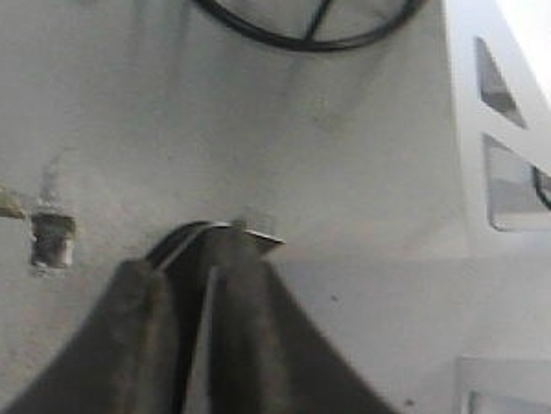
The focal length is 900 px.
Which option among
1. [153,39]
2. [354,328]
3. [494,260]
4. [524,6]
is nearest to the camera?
[524,6]

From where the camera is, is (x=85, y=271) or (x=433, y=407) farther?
(x=85, y=271)

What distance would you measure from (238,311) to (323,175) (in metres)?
1.155

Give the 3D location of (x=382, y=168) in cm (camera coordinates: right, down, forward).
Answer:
(15.0, -5.5, 128.9)

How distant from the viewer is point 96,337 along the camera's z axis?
9.9 centimetres

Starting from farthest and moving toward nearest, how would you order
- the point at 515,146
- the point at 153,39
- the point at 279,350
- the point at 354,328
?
1. the point at 153,39
2. the point at 354,328
3. the point at 515,146
4. the point at 279,350

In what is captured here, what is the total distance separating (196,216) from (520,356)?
64.8 centimetres

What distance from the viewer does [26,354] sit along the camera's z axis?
104.5cm

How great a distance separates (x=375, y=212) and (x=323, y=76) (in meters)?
0.208

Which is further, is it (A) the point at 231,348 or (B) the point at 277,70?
(B) the point at 277,70

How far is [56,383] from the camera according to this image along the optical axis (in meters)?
0.089

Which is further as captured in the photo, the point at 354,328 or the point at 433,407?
the point at 354,328

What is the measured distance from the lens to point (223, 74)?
4.076 feet

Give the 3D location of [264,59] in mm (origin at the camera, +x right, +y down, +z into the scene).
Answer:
(-15, -209, 1271)

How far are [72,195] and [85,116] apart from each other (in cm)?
10.9

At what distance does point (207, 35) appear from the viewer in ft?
4.100

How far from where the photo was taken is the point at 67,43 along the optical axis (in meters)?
1.169

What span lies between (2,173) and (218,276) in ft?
3.384

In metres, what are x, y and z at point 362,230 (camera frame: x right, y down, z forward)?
(0.117, 0.031, 1.250)

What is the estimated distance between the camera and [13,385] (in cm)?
103.0

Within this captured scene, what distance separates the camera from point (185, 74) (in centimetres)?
122.0

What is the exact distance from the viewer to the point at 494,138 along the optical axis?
0.559m

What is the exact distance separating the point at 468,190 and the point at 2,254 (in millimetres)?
653
